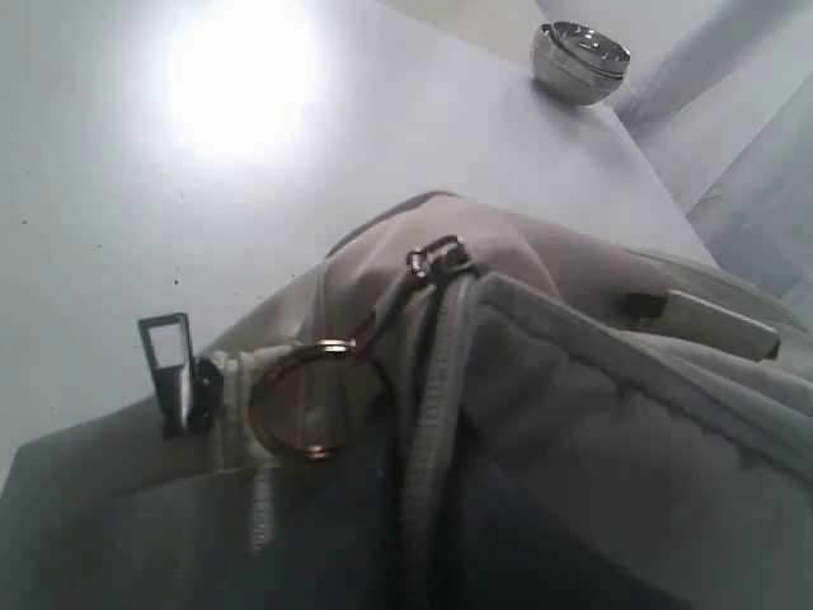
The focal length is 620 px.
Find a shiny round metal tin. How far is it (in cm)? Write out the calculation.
Pixel: (579, 61)
Endpoints: (531, 49), (622, 80)
Size in pixels = sqrt((622 - 531)**2 + (80 - 49)**2) = 96 px
Real size ~ 14.7 cm
Depth = focal length * real size / size in pixels = 620 * 14.7 / 96 = 94.9 cm
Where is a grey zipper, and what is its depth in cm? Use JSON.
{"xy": [431, 421], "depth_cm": 10.2}
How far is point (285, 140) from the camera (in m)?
0.536
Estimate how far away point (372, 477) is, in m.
0.087
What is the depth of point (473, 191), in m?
0.629
